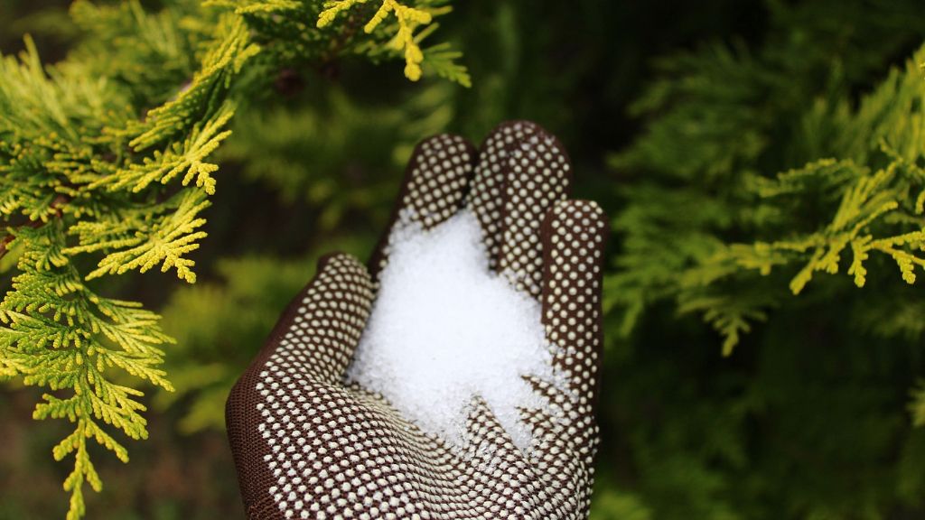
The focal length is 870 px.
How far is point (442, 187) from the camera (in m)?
0.281
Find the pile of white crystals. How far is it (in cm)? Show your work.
Location: (451, 335)
Edges: (410, 226), (523, 450)
Span in the image = sqrt((523 - 410)**2 + (450 - 226)**2) = 251 px
True span ~ 7.8 cm
Depth = focal length * true span / span in the image = 870 * 7.8 / 251 = 27.0 cm
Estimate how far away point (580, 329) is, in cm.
25.6
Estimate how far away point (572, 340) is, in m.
0.256
